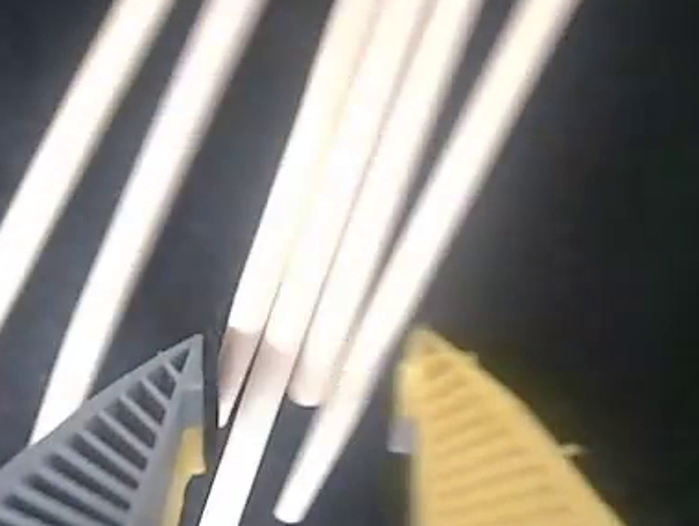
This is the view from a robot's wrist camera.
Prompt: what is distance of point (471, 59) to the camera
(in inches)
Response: 4.7in

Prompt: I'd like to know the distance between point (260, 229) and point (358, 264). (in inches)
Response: 0.6in

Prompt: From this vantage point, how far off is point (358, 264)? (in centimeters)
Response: 12.8cm

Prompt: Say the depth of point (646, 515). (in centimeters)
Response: 13.1cm

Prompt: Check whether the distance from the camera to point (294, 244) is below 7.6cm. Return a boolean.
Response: false

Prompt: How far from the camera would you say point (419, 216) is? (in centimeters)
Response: 12.6cm

